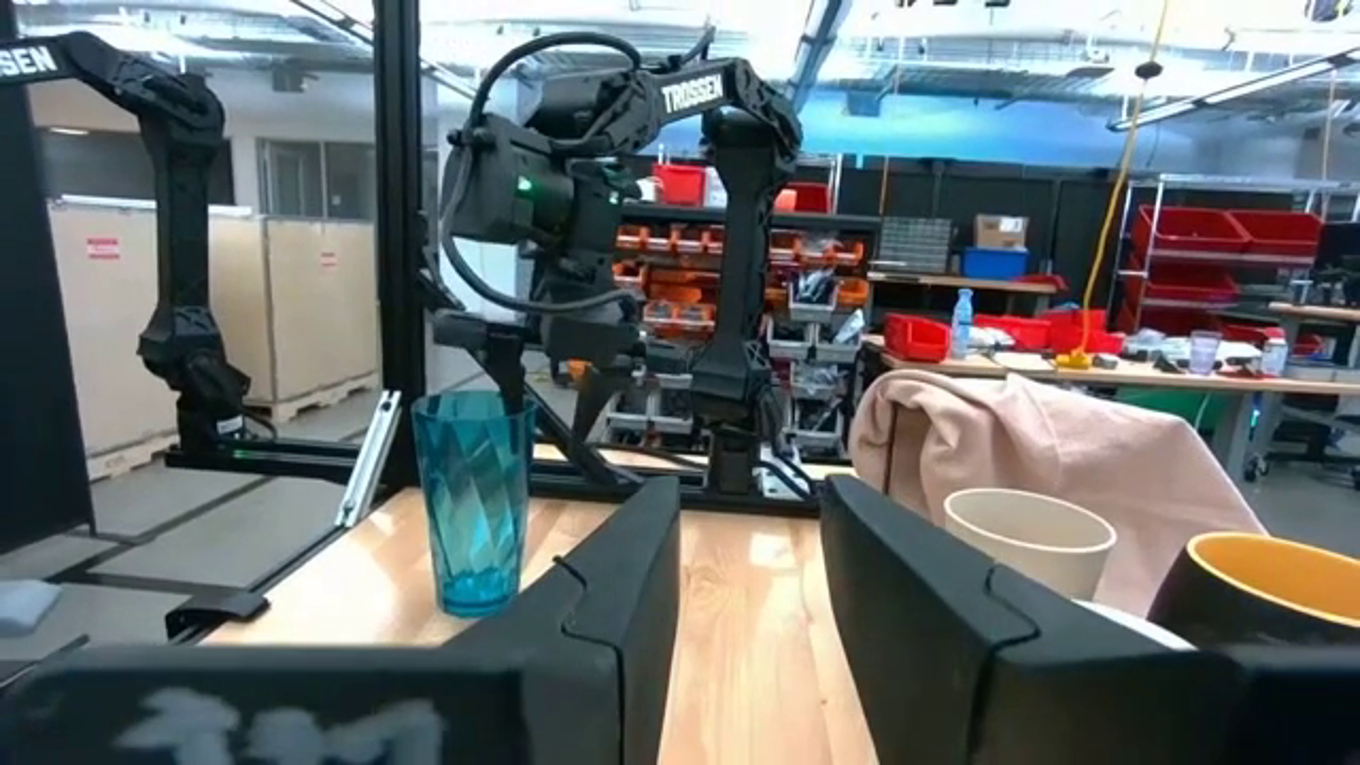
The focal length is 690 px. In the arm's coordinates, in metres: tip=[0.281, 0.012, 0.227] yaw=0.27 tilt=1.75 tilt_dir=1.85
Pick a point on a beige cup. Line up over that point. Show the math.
Beige cup: at (1065, 555)
Where the gripper would land: below the image
Gap right in the image ≈ 0.170 m
Gap up in the image ≈ 0.191 m
Image right, in the arm's axes = (cos(yaw), sin(yaw)) = (cos(0.27), sin(0.27)) = (0.964, 0.267)
Image up, in the arm's axes = (-sin(yaw), cos(yaw)) = (-0.267, 0.964)
Move = gap right × image right + gap up × image up = 0.170 × (0.964, 0.267) + 0.191 × (-0.267, 0.964) = (0.113, 0.230) m
Target = tip + move = (0.281, 0.012) + (0.113, 0.230) = (0.394, 0.242) m
Distance to move = √(0.113² + 0.230²) = 0.256 m
Lined up to begin with (within 0.02 m)? 0.256 ≥ 0.02, so no
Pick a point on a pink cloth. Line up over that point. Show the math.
Pink cloth: at (1008, 434)
Where the gripper would land: below the image
Gap right in the image ≈ 0.199 m
Gap up in the image ≈ 0.319 m
Image right, in the arm's axes = (cos(yaw), sin(yaw)) = (cos(0.27), sin(0.27)) = (0.964, 0.267)
Image up, in the arm's axes = (-sin(yaw), cos(yaw)) = (-0.267, 0.964)
Move = gap right × image right + gap up × image up = 0.199 × (0.964, 0.267) + 0.319 × (-0.267, 0.964) = (0.107, 0.361) m
Target = tip + move = (0.281, 0.012) + (0.107, 0.361) = (0.388, 0.373) m
Distance to move = √(0.107² + 0.361²) = 0.377 m
Lined up to begin with (within 0.02 m)? 0.377 ≥ 0.02, so no
